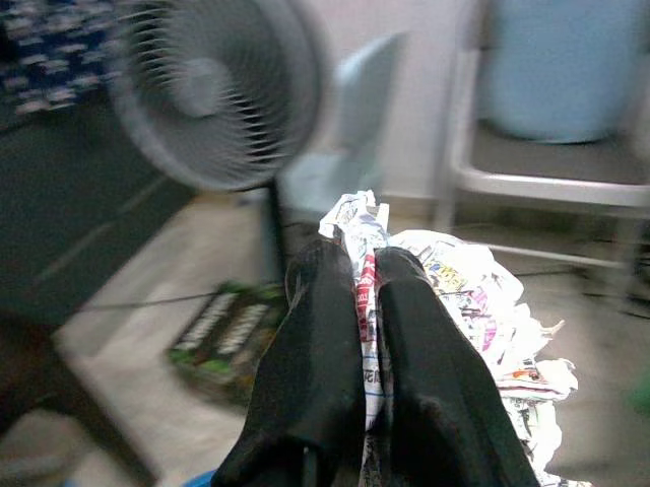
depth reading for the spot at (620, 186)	771 millimeters
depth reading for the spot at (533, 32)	865 millimeters
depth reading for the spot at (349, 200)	106 millimeters
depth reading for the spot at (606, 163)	820 millimeters
